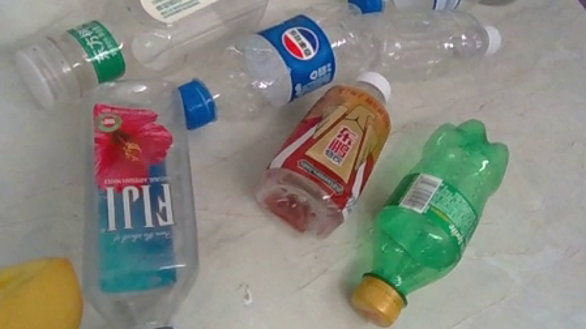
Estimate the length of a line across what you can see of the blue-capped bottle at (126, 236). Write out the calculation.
Actual span ≈ 5.4 cm
Edge pixels: (84, 236), (197, 236)
Span in the image = 197 − 84 = 113 px
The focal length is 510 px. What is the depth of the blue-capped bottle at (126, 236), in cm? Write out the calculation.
Depth = focal length × actual span / span in the image = 510 × 5.4 / 113 = 24.4 cm
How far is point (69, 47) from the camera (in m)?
0.296
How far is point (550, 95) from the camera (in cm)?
55.5
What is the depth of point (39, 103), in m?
0.317
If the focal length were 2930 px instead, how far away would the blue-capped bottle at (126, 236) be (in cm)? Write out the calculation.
Depth = focal length × actual span / span in the image = 2930 × 5.4 / 113 = 140.0 cm
